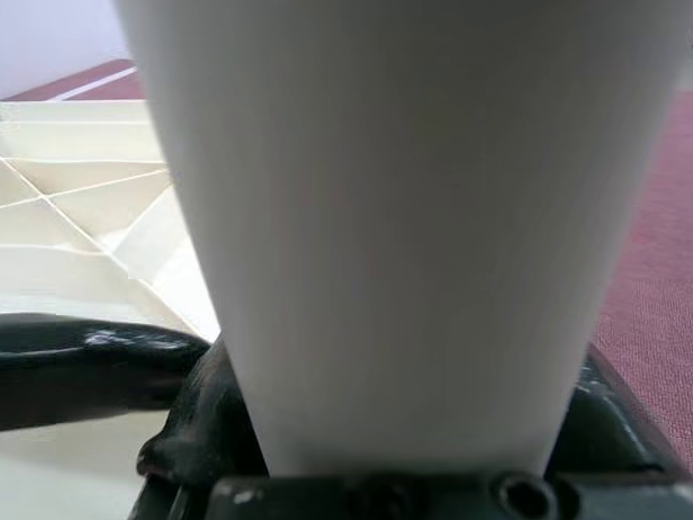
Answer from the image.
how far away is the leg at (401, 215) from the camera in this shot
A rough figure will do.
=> about 5cm
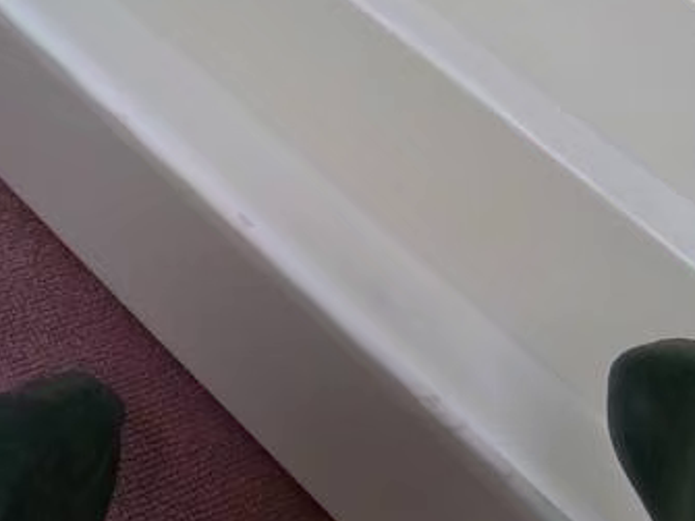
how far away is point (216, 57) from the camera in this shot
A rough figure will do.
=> about 15cm
